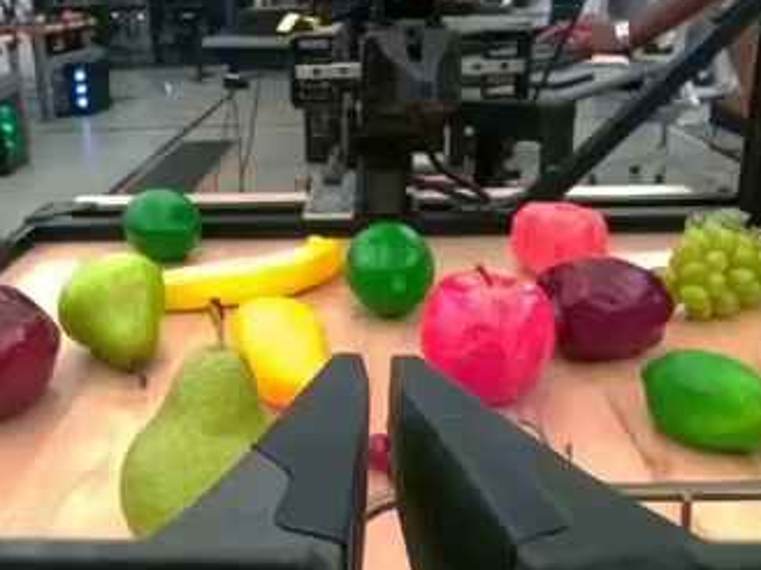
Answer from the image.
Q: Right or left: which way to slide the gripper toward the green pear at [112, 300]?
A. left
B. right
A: A. left
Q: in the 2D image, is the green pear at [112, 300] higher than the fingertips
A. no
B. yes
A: B. yes
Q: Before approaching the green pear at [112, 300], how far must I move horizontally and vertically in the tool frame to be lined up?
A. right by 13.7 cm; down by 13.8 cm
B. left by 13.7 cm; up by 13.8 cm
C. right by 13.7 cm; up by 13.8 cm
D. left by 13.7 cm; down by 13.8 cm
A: D. left by 13.7 cm; down by 13.8 cm
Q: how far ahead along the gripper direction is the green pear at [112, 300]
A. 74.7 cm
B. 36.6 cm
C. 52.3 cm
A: B. 36.6 cm
